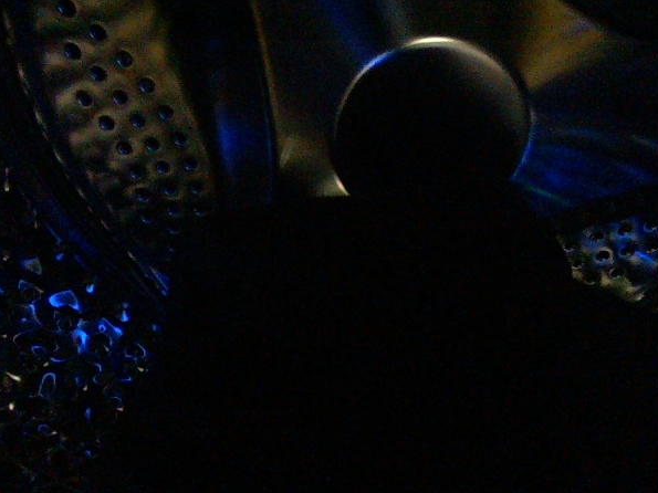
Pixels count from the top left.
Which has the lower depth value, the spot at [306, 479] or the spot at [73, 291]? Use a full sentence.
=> Looking at the spot at [306, 479] and the spot at [73, 291], what sits nearer the lens is the spot at [306, 479].
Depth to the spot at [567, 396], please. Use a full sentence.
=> In this image, the depth of the spot at [567, 396] is roughly 6.8cm.
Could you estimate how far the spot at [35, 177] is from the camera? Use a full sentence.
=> The spot at [35, 177] lies at roughly 27.5cm from the camera.
